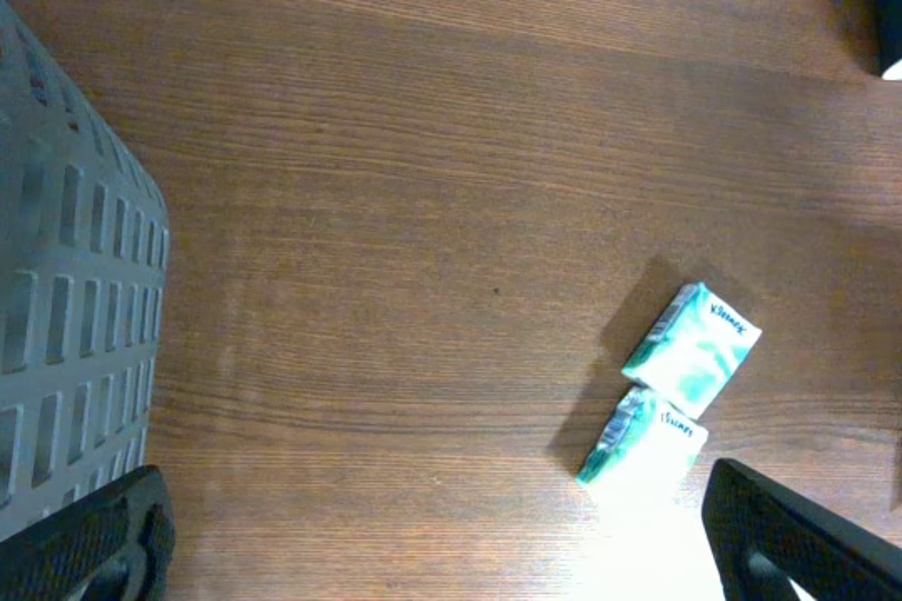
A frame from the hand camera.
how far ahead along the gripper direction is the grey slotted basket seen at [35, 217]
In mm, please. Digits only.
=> 72
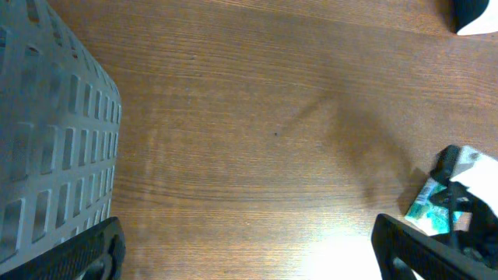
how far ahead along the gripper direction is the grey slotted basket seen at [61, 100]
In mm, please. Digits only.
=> 73
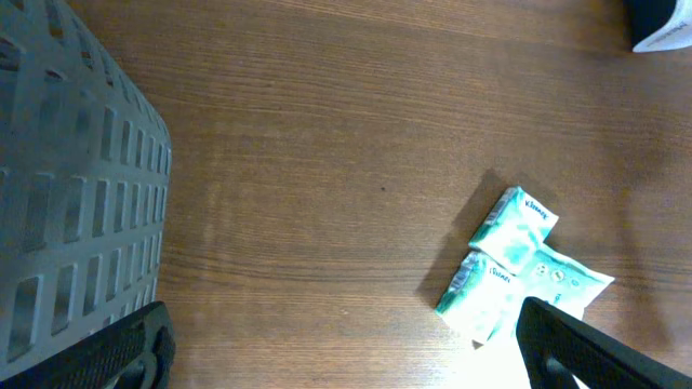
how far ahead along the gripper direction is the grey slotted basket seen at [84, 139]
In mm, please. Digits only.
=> 72
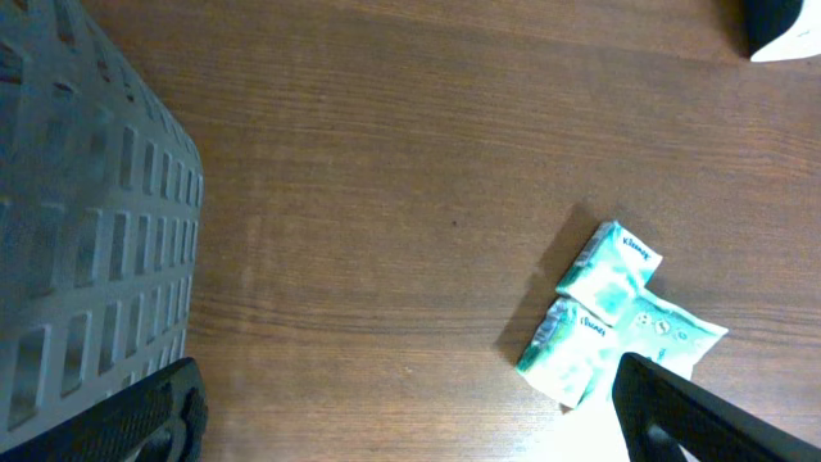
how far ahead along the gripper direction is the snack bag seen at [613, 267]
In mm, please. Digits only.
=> 226
